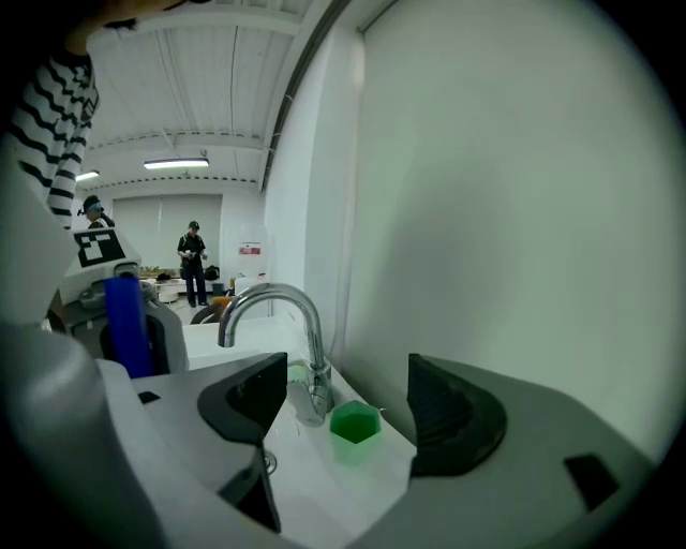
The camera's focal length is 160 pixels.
What is the depth value of the spot at (369, 219), in centimetres? Round it. Number only.
47

Which is closer to the camera if you compare the spot at (297, 173) and the spot at (371, 295)?
spot at (371, 295)

Is the separation between the spot at (223, 238) and the camera under 200cm? Yes or no?
no

Which is closer to where the photo was taken from, the spot at (263, 335) or the spot at (273, 135)?
spot at (263, 335)

In this picture, how far from the camera is the spot at (214, 202), in centimetres? Round it. Number only.
320

Find the distance between the spot at (223, 238) and the spot at (273, 135). I need it in centimetres. Round it. Number only.
279

Estimate the true distance between the spot at (371, 295) and the spot at (263, 335). I need it in centimetres. Round it. Number only.
42

